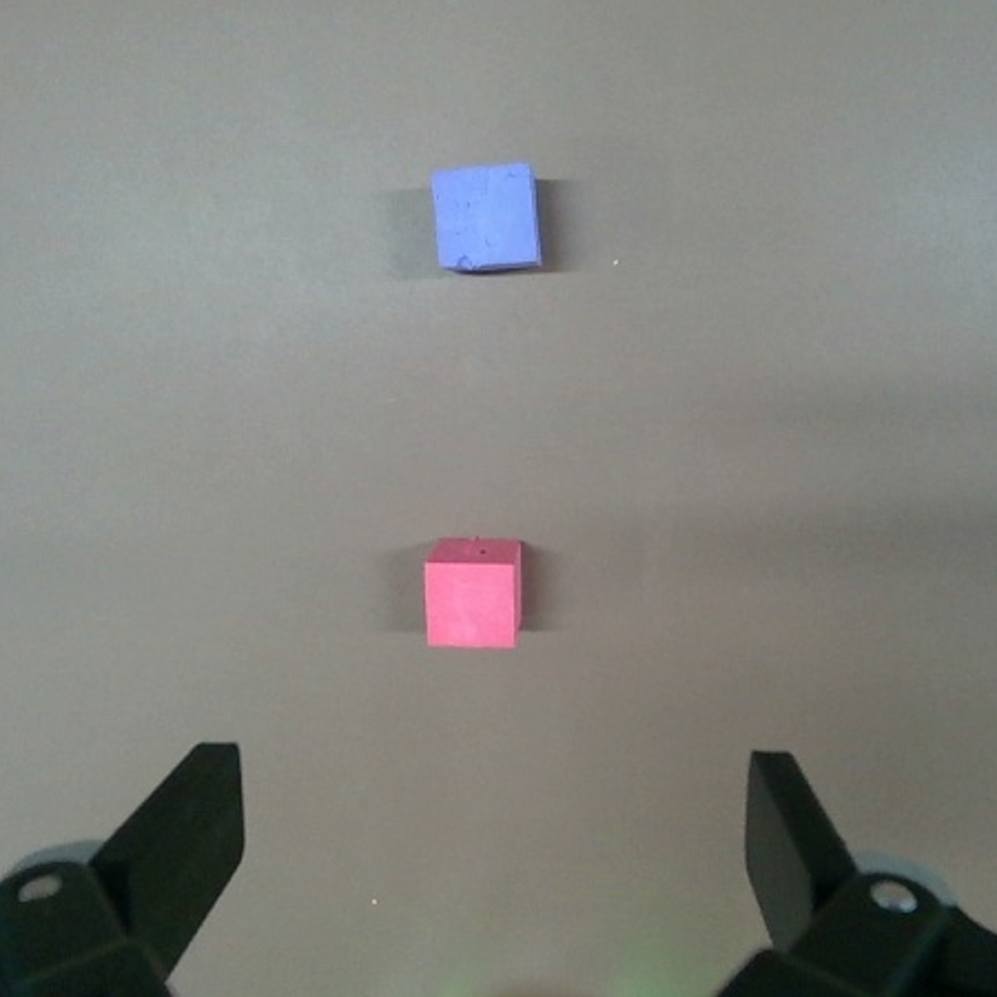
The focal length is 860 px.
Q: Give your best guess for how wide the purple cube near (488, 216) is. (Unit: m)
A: 0.062
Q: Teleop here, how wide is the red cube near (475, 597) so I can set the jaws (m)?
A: 0.065
